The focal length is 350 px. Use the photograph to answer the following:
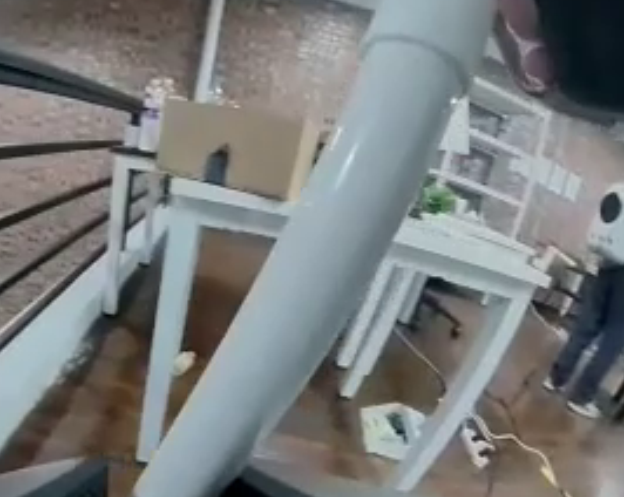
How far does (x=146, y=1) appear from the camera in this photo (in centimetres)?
285.5

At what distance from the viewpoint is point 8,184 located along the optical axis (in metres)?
2.926

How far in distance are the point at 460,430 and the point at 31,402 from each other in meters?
1.692

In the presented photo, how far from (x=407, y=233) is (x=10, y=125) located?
4.083 meters

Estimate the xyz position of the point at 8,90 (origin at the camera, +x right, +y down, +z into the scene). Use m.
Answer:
(-2.967, -1.853, 2.669)

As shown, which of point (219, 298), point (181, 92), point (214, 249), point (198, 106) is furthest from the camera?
point (181, 92)

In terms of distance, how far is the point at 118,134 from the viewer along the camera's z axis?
10.293ft

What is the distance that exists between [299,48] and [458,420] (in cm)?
339.2

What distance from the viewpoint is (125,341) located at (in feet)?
4.174

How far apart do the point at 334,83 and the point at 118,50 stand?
6.915 ft

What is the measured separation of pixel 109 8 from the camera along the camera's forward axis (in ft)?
9.088

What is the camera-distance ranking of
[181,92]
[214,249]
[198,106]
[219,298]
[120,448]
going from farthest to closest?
[181,92] → [214,249] → [219,298] → [120,448] → [198,106]

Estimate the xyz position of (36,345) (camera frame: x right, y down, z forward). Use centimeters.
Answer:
(-85.8, 31.3, 86.7)

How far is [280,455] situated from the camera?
1.026 meters

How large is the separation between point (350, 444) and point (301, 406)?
0.738 ft

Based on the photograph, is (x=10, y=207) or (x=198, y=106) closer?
(x=198, y=106)

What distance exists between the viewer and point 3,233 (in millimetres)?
3014

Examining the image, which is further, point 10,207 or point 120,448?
point 10,207

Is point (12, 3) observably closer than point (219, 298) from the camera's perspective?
No

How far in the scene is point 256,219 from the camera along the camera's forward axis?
646 mm

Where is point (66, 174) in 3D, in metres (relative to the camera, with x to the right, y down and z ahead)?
(-2.472, -0.871, 3.093)

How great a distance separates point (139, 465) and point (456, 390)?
85.2cm

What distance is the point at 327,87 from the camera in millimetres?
3503
